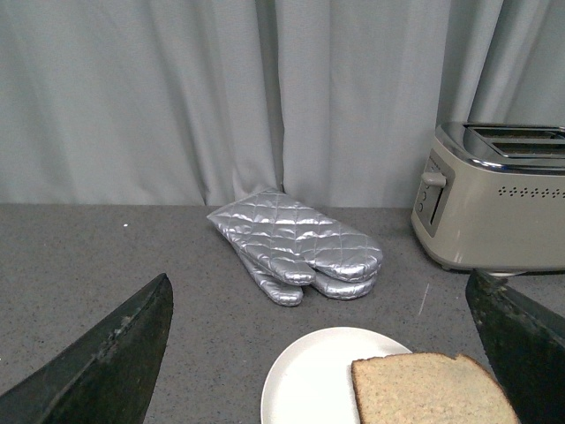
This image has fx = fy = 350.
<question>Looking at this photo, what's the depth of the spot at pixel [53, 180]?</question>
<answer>Approximately 65.5 centimetres</answer>
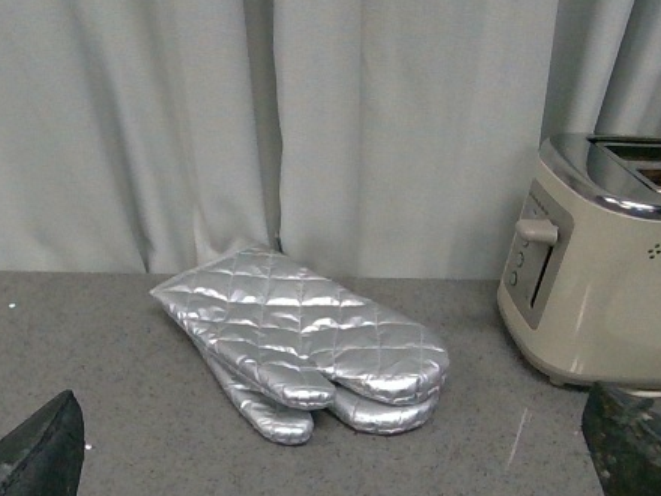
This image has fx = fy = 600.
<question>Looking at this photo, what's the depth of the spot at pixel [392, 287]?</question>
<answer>Approximately 68.6 centimetres</answer>
